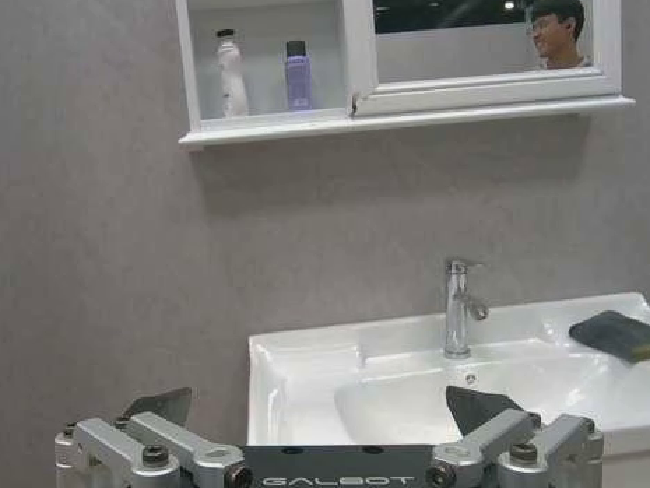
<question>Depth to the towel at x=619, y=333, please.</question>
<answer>about 952 millimetres</answer>
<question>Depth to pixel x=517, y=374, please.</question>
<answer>about 963 millimetres</answer>
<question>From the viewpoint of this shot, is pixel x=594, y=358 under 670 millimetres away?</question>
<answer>no</answer>
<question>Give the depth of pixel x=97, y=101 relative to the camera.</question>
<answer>about 944 millimetres</answer>
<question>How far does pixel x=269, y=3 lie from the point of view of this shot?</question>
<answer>about 937 millimetres</answer>
